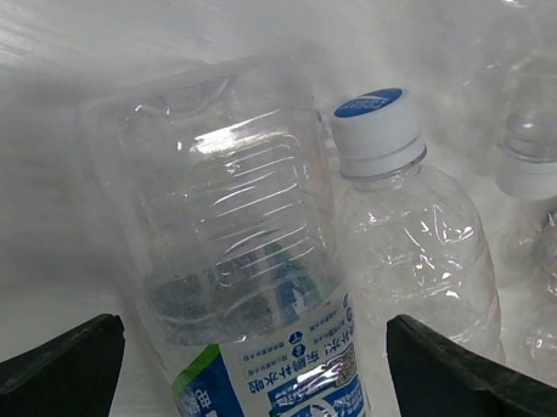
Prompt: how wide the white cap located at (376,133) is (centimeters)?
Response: About 3 cm

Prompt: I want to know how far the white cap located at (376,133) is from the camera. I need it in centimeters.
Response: About 16 cm

